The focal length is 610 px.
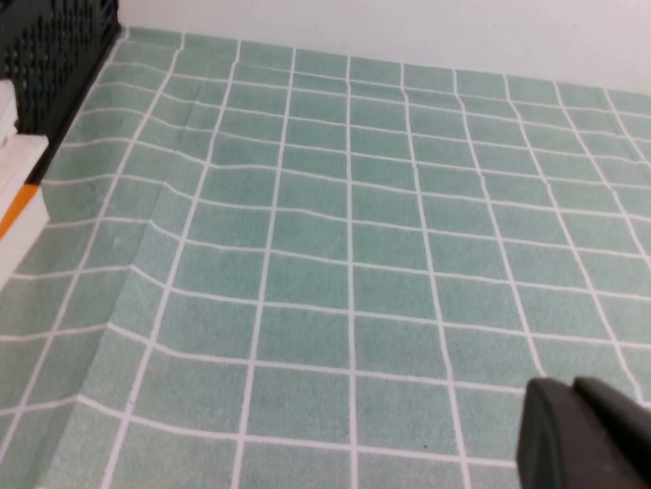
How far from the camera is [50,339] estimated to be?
0.878 ft

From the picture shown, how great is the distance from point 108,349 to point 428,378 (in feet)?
0.48

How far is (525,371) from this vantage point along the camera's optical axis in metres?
0.31

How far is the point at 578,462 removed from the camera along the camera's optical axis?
83 millimetres

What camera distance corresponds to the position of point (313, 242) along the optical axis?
356mm

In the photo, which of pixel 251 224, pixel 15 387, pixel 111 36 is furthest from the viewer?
pixel 111 36

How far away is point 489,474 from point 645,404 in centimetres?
10.1

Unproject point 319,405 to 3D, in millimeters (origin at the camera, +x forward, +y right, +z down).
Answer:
(271, 1, 68)

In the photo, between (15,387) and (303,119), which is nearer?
(15,387)

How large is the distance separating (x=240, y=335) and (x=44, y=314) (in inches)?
3.46

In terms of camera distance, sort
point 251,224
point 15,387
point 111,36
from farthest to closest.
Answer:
1. point 111,36
2. point 251,224
3. point 15,387

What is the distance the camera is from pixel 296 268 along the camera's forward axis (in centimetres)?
33.7

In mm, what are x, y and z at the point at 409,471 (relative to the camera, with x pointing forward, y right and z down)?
(255, 38, 91)

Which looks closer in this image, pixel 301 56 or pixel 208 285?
pixel 208 285

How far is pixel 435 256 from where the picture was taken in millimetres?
364

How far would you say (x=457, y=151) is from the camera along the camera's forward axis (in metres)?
0.46

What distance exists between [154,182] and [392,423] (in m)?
0.20

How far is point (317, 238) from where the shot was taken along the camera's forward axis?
35.9 centimetres

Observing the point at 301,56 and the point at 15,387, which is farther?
the point at 301,56

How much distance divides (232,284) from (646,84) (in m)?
0.47

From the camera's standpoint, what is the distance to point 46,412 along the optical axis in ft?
0.80

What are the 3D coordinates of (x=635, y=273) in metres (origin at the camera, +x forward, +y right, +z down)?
(0.382, 0.195, 0.014)

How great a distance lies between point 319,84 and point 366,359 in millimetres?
282
